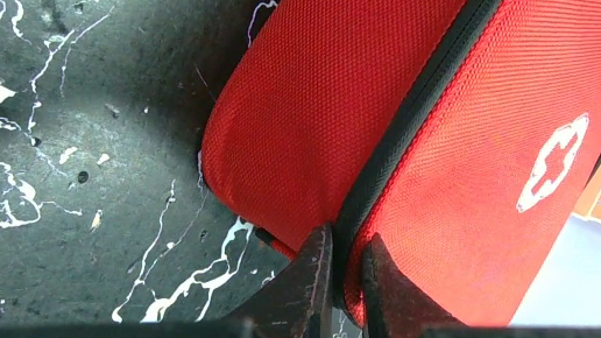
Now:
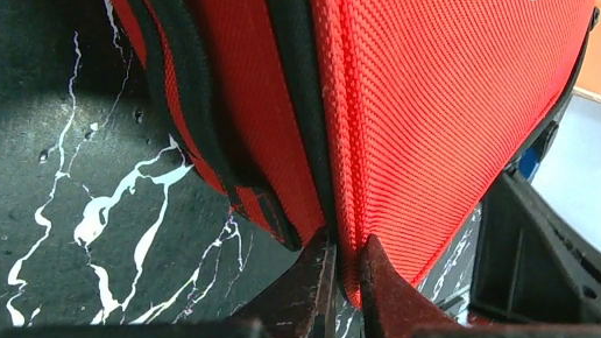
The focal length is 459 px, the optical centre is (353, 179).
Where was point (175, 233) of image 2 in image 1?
hidden
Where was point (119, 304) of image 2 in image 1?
out of view
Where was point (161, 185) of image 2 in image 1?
[207, 289]
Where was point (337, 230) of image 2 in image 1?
moved
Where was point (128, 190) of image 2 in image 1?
[183, 293]
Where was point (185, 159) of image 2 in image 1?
[230, 268]
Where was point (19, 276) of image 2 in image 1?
out of view
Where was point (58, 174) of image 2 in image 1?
[136, 281]
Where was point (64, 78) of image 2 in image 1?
[158, 211]
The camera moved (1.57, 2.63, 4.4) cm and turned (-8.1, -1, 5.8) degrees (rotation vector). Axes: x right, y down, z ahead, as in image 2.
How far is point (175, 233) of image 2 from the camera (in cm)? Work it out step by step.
In image 1: hidden, so can't triangulate
Depth by eye ≈ 20.6 cm
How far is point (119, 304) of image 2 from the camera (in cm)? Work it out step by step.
In image 1: out of view, so can't triangulate
Depth by eye ≈ 19.9 cm
